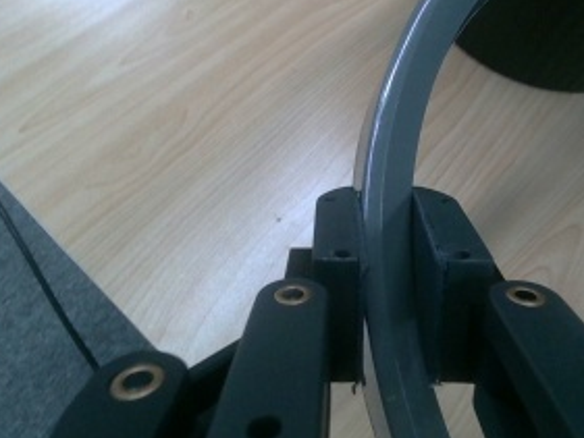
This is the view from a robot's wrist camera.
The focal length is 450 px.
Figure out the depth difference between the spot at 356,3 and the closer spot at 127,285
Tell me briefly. About 7 centimeters further away.
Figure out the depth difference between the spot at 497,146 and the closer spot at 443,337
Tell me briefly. About 21 centimeters further away.
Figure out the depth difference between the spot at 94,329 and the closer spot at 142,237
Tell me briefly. About 62 centimeters further away.
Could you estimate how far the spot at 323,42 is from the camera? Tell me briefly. The camera is 32 centimeters from the spot at 323,42.
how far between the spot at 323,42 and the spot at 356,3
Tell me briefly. ~5 centimeters
